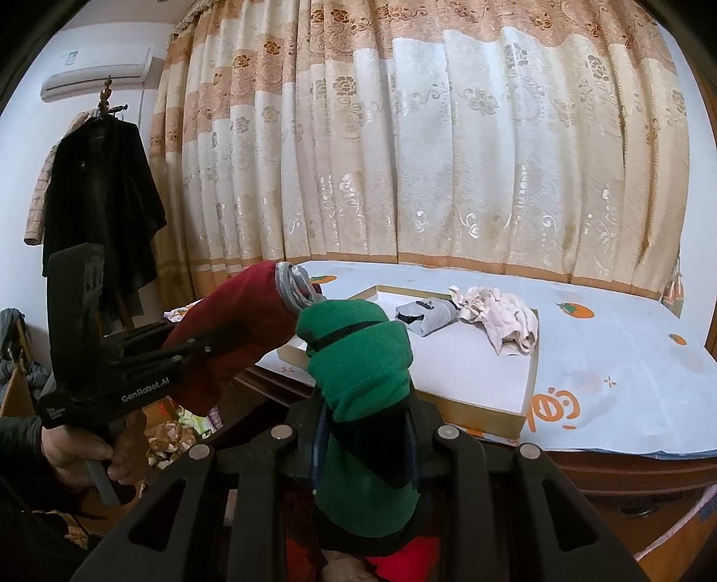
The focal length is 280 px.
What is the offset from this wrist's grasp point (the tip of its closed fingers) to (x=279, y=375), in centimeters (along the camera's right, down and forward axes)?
(-9.9, 4.4, 18.4)

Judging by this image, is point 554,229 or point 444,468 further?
point 554,229

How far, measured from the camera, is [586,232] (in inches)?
19.27

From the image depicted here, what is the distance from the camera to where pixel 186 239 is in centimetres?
131.2

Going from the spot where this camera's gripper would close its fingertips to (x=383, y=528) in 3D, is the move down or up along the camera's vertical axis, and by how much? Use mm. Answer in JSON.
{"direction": "down", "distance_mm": 59}

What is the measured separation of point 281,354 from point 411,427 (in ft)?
0.943

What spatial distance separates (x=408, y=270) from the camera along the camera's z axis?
75.1 cm

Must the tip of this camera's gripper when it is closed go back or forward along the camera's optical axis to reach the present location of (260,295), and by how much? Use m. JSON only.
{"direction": "forward", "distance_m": 0.061}

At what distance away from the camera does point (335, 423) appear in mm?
94

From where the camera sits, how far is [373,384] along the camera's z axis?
0.089 meters

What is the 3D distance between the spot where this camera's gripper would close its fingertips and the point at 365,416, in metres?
0.039

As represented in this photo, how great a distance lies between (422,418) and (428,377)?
22.1 cm

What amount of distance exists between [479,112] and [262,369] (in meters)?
0.735

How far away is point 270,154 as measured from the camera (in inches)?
33.19

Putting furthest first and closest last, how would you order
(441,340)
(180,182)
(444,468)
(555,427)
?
(180,182) > (441,340) > (555,427) > (444,468)

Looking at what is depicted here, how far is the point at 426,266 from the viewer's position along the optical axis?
770mm

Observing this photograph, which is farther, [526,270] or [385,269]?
[385,269]

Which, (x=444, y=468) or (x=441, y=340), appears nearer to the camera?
(x=444, y=468)

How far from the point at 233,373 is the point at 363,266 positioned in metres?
0.651

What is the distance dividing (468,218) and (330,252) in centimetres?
47.5

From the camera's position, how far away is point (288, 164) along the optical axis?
2.745ft

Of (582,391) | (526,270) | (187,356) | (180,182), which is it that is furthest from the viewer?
(180,182)

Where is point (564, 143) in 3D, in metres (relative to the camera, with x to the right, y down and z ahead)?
(0.489, -0.399, 0.436)

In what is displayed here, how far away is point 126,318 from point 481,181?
157.3 cm

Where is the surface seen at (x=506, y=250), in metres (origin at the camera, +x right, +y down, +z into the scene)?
(0.377, -0.152, 0.642)

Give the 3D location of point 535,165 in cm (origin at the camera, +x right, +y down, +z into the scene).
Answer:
(41.6, -34.3, 49.8)

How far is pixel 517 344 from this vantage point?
32.5cm
